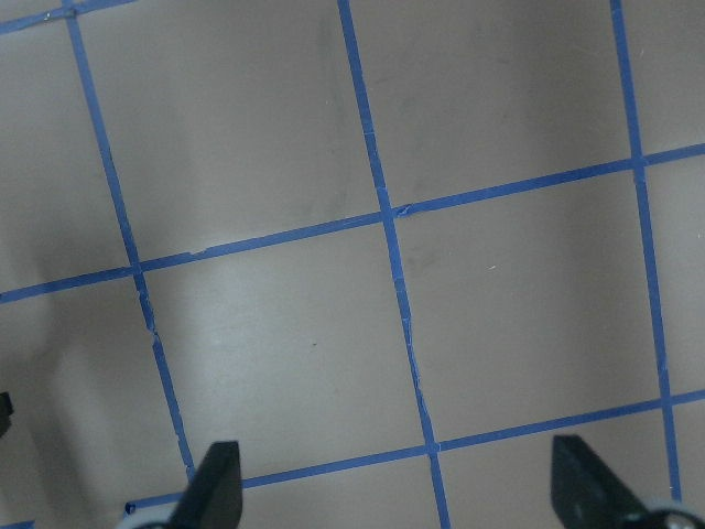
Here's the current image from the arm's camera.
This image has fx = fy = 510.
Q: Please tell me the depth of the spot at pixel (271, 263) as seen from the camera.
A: Measured from the camera, the spot at pixel (271, 263) is 19.2in away.
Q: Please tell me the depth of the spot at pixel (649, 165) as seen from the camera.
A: Measured from the camera, the spot at pixel (649, 165) is 18.5in away.
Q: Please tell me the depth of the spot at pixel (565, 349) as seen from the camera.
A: Measured from the camera, the spot at pixel (565, 349) is 19.6in away.
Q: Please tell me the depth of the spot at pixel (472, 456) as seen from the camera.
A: Measured from the camera, the spot at pixel (472, 456) is 20.3in away.
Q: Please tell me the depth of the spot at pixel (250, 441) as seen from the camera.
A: Measured from the camera, the spot at pixel (250, 441) is 20.2in away.
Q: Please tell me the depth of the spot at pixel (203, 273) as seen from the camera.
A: Measured from the camera, the spot at pixel (203, 273) is 19.2in away.
